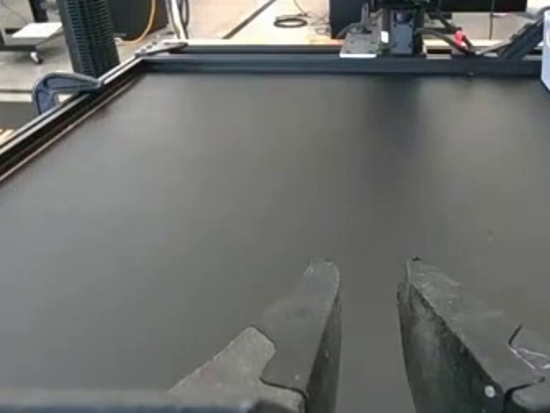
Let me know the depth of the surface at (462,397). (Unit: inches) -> 2.6in
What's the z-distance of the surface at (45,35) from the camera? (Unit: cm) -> 389.2cm
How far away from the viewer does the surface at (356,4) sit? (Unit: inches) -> 36.9in
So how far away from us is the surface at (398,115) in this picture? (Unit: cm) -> 56.3cm
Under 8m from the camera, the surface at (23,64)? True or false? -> true
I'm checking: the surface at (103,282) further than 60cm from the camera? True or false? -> false
